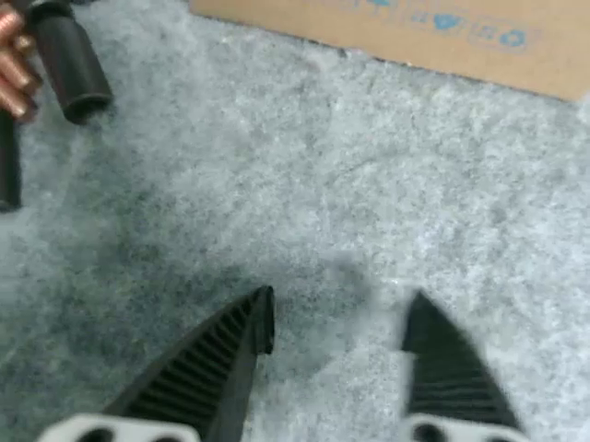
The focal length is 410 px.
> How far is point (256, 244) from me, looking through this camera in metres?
That's 0.137 meters.
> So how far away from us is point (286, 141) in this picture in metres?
Estimated at 0.145 meters.
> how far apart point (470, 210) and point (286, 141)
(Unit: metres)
Approximately 0.067 meters.
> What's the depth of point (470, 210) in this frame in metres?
That's 0.141 meters.
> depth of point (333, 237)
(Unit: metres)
Roughly 0.138 meters.
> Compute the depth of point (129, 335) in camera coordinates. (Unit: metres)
The camera is 0.131 meters from point (129, 335).
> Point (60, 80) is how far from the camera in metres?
Point (60, 80) sits about 0.137 meters away.
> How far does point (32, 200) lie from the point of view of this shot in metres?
Point (32, 200) sits about 0.139 meters away.
